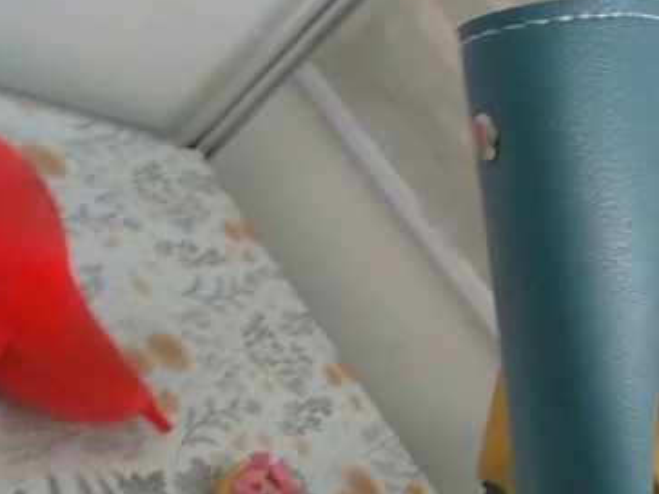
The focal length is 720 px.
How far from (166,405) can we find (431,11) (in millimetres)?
574

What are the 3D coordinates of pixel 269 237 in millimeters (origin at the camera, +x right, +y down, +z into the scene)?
(-75, -12, 951)

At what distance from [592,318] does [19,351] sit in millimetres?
371

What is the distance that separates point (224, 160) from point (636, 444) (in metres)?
0.902

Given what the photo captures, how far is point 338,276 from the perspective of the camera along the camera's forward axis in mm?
914

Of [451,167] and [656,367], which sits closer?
[656,367]

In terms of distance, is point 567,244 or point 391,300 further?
point 391,300

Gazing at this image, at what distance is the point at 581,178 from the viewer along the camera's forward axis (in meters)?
0.093

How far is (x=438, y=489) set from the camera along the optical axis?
2.729ft

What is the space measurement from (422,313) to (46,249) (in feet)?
1.713

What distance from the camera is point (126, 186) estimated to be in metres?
0.718

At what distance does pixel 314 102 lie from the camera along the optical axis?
0.938 meters

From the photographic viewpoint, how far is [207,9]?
0.829 metres

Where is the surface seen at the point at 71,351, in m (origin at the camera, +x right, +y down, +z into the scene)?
(-0.144, 0.060, 0.418)

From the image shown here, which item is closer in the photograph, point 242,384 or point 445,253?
point 242,384

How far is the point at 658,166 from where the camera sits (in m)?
0.094

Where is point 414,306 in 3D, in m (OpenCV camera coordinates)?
(0.105, 0.073, 0.872)

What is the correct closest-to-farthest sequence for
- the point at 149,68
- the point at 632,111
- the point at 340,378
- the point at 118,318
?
the point at 632,111 → the point at 118,318 → the point at 340,378 → the point at 149,68

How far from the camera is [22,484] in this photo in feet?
1.324

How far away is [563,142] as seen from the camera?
9.2cm

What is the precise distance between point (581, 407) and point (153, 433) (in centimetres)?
44.7

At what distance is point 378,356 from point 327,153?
26.7cm

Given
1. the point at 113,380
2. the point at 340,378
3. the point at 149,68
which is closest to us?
the point at 113,380
